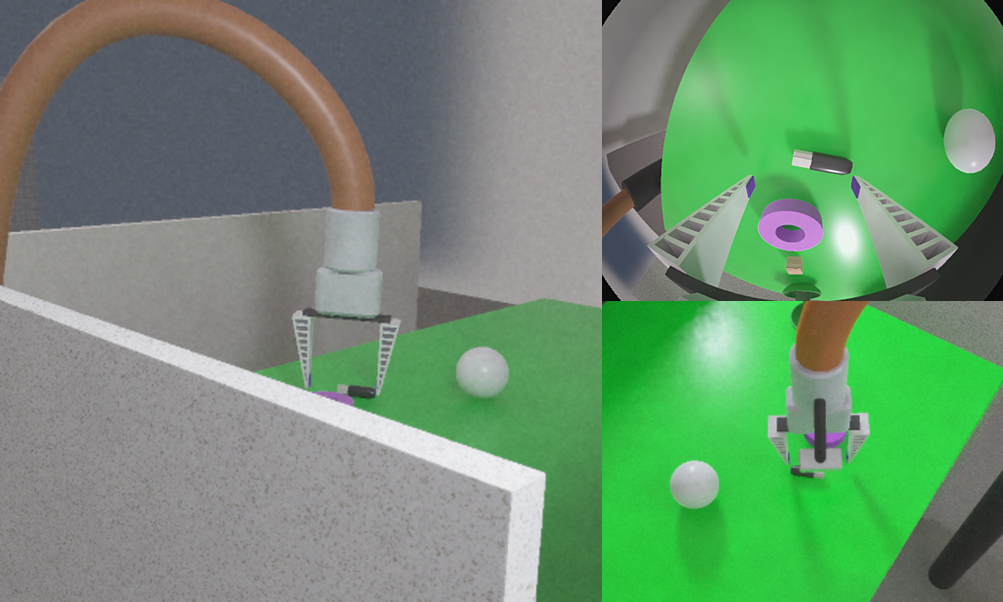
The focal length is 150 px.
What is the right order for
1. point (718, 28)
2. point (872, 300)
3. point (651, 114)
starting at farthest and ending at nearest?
1. point (651, 114)
2. point (718, 28)
3. point (872, 300)

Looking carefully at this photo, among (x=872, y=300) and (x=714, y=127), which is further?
(x=714, y=127)

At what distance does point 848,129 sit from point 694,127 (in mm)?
151

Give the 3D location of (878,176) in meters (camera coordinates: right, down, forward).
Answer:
(0.076, 0.026, 0.132)

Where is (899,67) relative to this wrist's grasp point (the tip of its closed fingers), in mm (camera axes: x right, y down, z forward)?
(87, -101, -24)

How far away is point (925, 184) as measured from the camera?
5.27 inches

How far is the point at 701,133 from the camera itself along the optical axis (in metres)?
0.12

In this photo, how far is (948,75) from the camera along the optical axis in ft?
0.30

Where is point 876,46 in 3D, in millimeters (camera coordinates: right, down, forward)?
(64, -90, 93)

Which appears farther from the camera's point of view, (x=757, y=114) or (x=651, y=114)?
(x=651, y=114)

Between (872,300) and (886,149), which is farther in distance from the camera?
(886,149)

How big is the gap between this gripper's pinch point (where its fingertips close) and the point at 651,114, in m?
0.61

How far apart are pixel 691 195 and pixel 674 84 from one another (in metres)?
0.49

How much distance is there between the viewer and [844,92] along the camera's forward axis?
10.9 centimetres

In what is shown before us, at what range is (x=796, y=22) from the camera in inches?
3.54

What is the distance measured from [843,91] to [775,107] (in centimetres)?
5.7

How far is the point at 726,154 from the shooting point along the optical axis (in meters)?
0.13

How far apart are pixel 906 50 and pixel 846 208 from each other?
174 mm

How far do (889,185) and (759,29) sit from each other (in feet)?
0.65

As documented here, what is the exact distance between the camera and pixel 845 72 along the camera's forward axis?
0.10 meters

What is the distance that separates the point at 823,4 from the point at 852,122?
4.44 inches

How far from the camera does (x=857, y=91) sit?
108mm

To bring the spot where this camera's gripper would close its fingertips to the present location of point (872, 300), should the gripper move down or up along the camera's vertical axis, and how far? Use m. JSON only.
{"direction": "down", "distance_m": 0.022}

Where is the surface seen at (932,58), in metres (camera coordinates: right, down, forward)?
(0.135, -0.096, 0.088)

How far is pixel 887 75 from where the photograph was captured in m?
0.10

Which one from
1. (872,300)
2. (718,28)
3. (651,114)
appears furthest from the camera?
(651,114)

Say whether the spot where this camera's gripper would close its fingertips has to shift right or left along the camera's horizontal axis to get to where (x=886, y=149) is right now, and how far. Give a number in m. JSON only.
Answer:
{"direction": "right", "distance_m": 0.078}
